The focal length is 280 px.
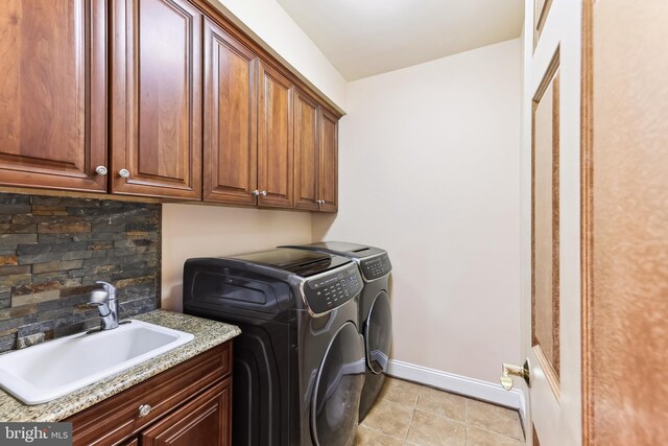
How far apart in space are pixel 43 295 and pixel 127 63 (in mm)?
924

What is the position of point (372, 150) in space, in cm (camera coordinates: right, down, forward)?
(33, -63, 246)

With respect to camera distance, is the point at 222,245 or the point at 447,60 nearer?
the point at 222,245

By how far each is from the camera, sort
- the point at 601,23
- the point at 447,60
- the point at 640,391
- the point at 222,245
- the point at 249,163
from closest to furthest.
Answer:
the point at 640,391 → the point at 601,23 → the point at 249,163 → the point at 222,245 → the point at 447,60

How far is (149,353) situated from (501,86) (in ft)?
8.32

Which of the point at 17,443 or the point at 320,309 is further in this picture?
the point at 320,309

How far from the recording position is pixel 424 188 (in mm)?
2260

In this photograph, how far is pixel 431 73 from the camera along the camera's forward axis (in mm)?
2236

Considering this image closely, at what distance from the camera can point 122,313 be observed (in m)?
1.31

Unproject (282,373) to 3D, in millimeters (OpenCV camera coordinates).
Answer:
(-209, 609, 1136)

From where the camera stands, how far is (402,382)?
230 cm

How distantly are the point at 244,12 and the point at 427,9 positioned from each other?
1077 mm

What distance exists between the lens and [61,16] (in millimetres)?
842

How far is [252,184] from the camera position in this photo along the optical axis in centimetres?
158

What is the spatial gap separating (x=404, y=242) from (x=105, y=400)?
6.60 feet

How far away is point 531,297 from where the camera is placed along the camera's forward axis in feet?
2.46

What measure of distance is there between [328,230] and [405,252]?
2.49 ft

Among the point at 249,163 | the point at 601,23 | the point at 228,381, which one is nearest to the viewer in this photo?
the point at 601,23

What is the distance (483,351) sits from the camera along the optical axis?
2078mm

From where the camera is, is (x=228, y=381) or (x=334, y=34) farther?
(x=334, y=34)

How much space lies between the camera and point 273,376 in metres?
1.16

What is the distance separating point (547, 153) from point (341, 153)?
2090mm

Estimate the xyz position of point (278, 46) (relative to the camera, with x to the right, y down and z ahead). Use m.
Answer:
(-0.33, -1.05, 1.66)
